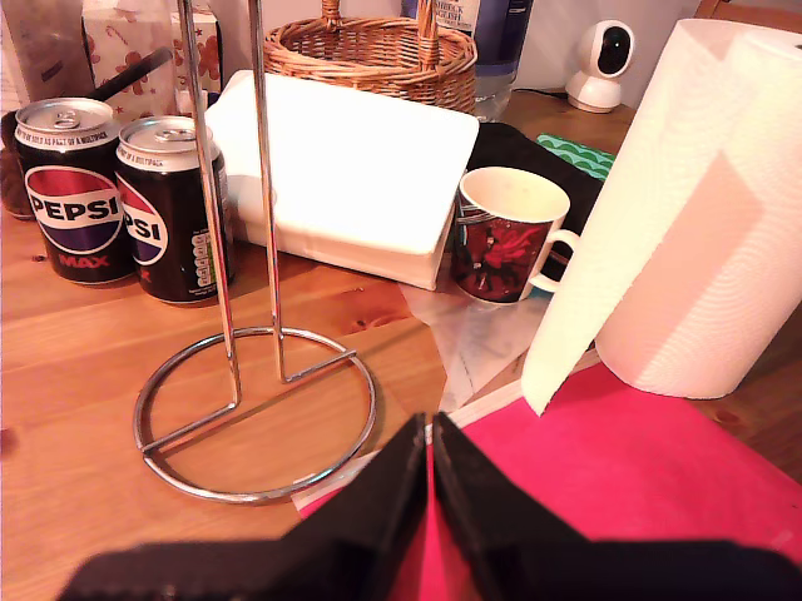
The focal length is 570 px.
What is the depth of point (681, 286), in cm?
34.1
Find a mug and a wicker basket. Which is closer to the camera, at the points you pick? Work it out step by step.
Mug: at (499, 197), depth ≈ 45.6 cm
Wicker basket: at (427, 68), depth ≈ 50.2 cm
Compare the depths: 45.6 < 50.2
Closer to the camera: mug
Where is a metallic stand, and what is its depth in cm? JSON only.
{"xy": [229, 326], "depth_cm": 28.8}
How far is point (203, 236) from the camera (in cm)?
36.9
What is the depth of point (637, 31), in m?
0.905
